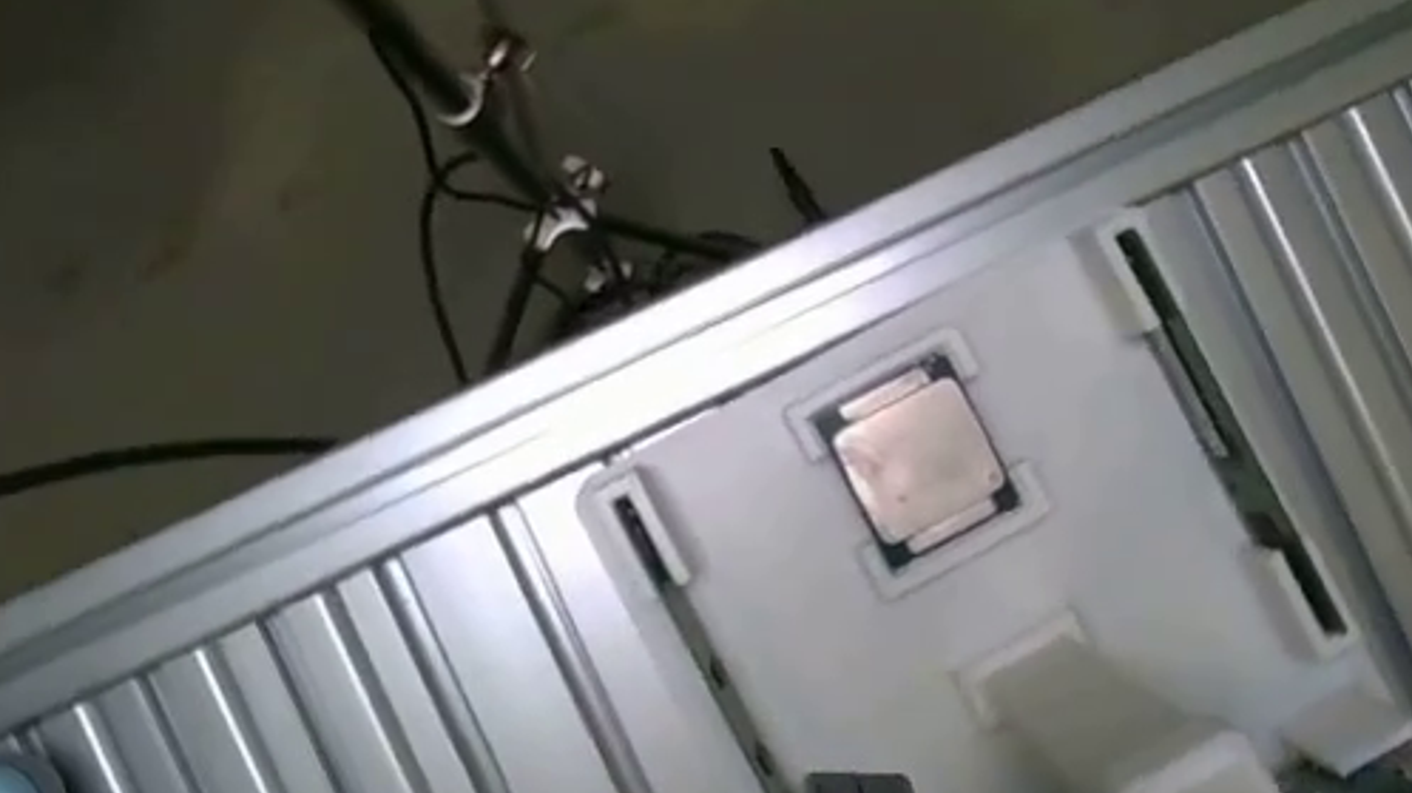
Question: How wide must the gripper open to fit around the square silver processor chip?
Answer: 42 millimeters.

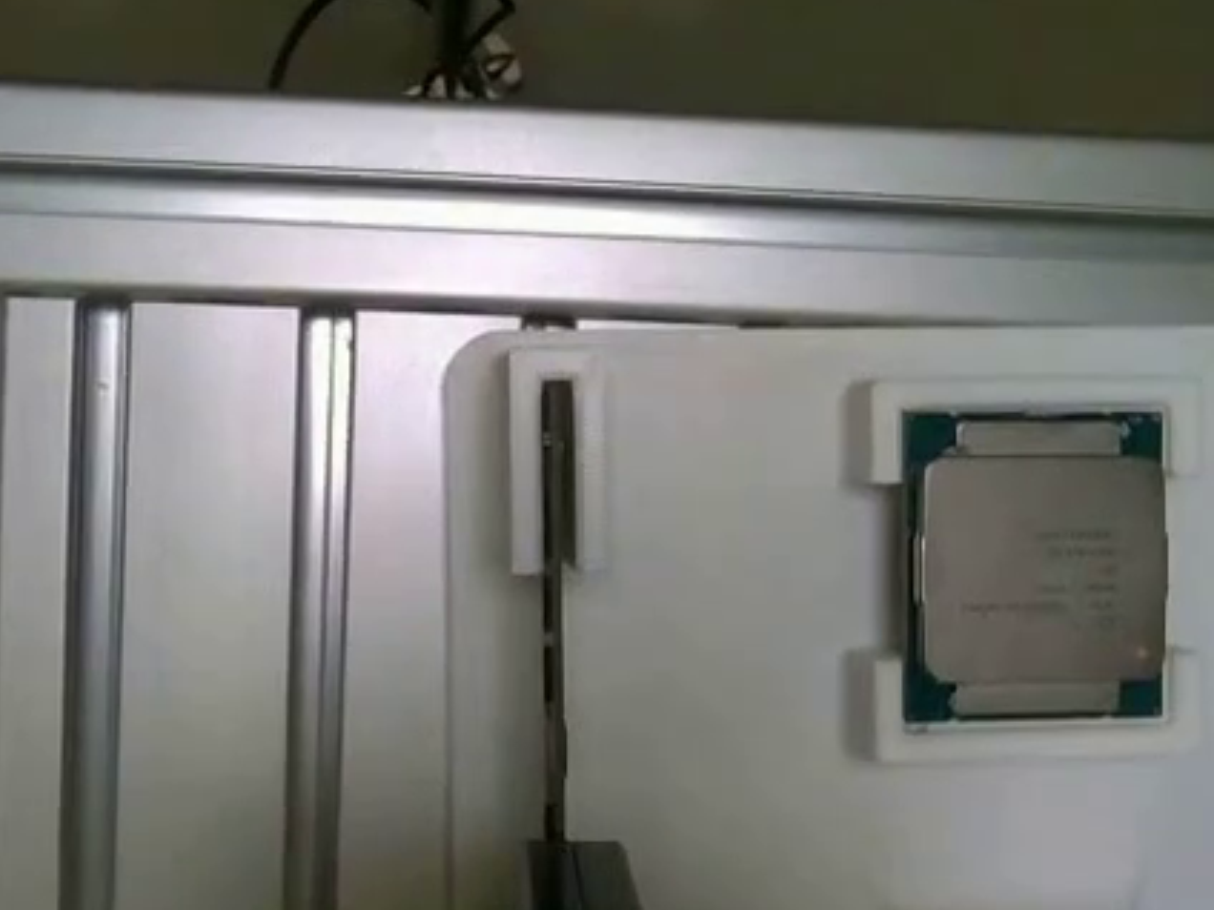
Question: How wide must the gripper open to fit around the square processor chip?
Answer: 44 millimeters.

